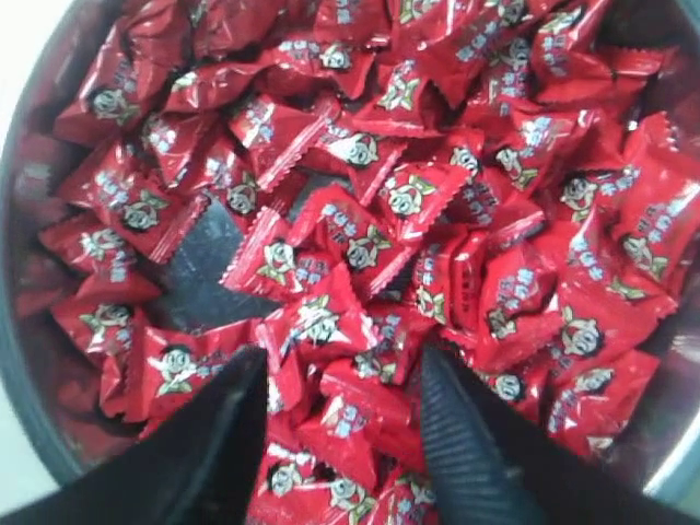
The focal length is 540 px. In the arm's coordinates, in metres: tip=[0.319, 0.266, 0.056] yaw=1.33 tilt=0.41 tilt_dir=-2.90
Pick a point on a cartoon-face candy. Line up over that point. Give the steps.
Cartoon-face candy: at (582, 336)
Going straight down, the gripper lands at: (371, 347)
Gap right in the picture ≈ 0.063 m
Gap up in the picture ≈ 0.005 m
Picture right, in the arm's axes = (cos(yaw), sin(yaw)) = (cos(1.33), sin(1.33)) = (0.238, 0.971)
Picture up, in the arm's axes = (-sin(yaw), cos(yaw)) = (-0.971, 0.238)
Move = gap right × picture right + gap up × picture up = 0.063 × (0.238, 0.971) + 0.005 × (-0.971, 0.238) = (0.010, 0.062) m
Goal = tip + move = (0.319, 0.266) + (0.010, 0.062) = (0.329, 0.328) m
Length of the move = √(0.010² + 0.062²) = 0.063 m
Lined up before moving (within 0.02 m)? 0.063 ≥ 0.02, so no
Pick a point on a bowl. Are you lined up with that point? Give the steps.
Bowl: at (49, 380)
Going straight down, the gripper lands at: (371, 347)
Gap right in the picture ≈ -0.102 m
Gap up in the picture ≈ -0.015 m
Picture right, in the arm's axes = (cos(yaw), sin(yaw)) = (cos(1.33), sin(1.33)) = (0.238, 0.971)
Picture up, in the arm's axes = (-sin(yaw), cos(yaw)) = (-0.971, 0.238)
Move = gap right × picture right + gap up × picture up = -0.102 × (0.238, 0.971) + (-0.015) × (-0.971, 0.238) = (-0.010, -0.103) m
Goal = tip + move = (0.319, 0.266) + (-0.010, -0.103) = (0.309, 0.163) m
Length of the move = √((-0.010)² + (-0.103)²) = 0.103 m
Lined up (within 0.02 m)? 0.103 ≥ 0.02, so no
